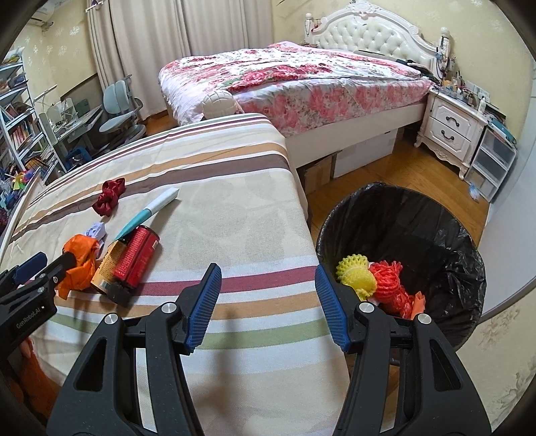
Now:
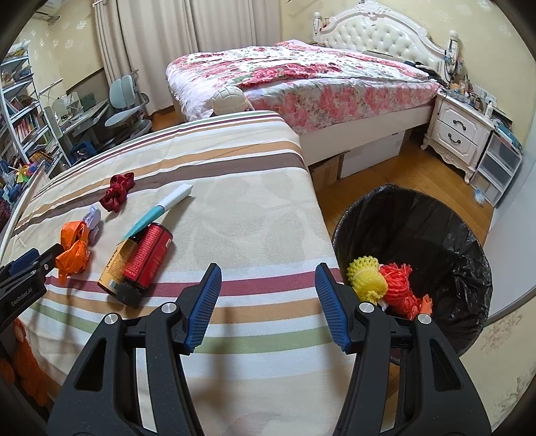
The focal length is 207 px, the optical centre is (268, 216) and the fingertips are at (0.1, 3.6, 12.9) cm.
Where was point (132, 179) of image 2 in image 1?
[123, 184]
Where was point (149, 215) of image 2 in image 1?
[137, 218]
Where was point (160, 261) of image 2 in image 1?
[148, 261]
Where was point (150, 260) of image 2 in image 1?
[138, 260]
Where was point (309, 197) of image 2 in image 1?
[291, 197]
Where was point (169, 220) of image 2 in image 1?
[157, 223]
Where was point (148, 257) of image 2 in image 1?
[136, 258]
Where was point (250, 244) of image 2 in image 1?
[232, 243]
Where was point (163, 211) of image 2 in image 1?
[150, 214]
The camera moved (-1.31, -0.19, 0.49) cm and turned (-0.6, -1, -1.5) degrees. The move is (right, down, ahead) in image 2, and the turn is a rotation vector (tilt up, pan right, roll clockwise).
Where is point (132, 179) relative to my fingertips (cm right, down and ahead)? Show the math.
Match in image 1: (123, 184)
Lens distortion: too large to triangulate
Depth: about 23.1 cm
Right of the camera: about -18.4 cm
Down from the camera: about -5.0 cm
From the fingertips = (right, down, depth) - fingertips = (-18.4, -5.0, 23.1) - (0.1, 3.6, 12.9) = (-18.5, -8.6, 10.2) cm
Between the fingers? no
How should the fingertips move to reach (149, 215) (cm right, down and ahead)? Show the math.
Match in image 1: (137, 218)
Lens distortion: too large to triangulate
Depth: about 15.2 cm
Right of the camera: about -10.0 cm
Down from the camera: about -0.1 cm
From the fingertips = (right, down, depth) - fingertips = (-10.0, -0.1, 15.2) - (0.1, 3.6, 12.9) = (-10.1, -3.7, 2.3) cm
Between the fingers? no
